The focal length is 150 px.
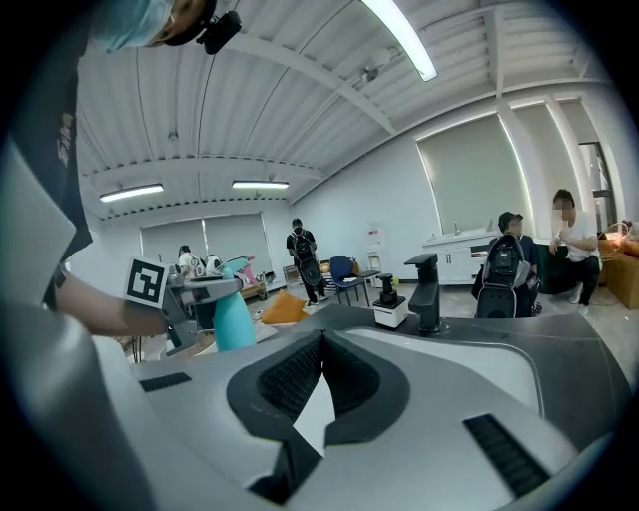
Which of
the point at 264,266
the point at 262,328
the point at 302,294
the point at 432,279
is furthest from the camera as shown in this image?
the point at 264,266

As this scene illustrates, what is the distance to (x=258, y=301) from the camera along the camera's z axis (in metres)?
3.718

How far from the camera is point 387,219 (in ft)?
8.945

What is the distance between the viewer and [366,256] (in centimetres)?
323.4

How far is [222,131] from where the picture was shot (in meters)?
1.499

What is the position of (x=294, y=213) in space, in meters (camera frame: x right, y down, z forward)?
(-0.925, -1.457, 4.844)

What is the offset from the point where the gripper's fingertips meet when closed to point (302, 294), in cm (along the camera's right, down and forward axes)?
(-46.3, 84.1, 337.4)

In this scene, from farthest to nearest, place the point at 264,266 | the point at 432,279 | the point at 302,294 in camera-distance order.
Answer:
the point at 264,266 > the point at 302,294 > the point at 432,279

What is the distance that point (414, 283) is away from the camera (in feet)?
8.365

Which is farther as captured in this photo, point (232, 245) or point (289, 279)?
point (289, 279)

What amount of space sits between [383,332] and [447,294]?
2140mm

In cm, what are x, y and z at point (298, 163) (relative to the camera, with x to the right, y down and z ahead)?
(-50.9, -199.7, 288.8)

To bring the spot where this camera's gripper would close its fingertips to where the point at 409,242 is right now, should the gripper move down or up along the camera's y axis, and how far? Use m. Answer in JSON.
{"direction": "up", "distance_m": 0.326}

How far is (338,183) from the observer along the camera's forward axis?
132.52 inches

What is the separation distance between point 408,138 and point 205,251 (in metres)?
5.235

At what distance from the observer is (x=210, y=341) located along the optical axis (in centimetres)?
119.9

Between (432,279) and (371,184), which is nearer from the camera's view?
(432,279)

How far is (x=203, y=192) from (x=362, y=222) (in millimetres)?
3784

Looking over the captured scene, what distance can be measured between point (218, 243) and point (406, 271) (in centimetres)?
460.1

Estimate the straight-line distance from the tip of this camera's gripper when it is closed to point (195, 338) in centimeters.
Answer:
24.1

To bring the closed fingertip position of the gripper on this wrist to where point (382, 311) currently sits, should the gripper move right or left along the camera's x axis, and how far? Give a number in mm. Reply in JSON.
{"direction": "right", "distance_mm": 175}

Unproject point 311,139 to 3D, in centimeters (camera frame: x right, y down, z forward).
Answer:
(-19.0, -204.1, 222.4)

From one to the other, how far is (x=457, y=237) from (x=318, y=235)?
3300 mm

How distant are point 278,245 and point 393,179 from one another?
11.933 ft

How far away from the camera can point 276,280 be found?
15.060 ft

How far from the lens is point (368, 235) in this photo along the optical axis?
2.855 meters

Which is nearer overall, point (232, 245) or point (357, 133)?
point (357, 133)
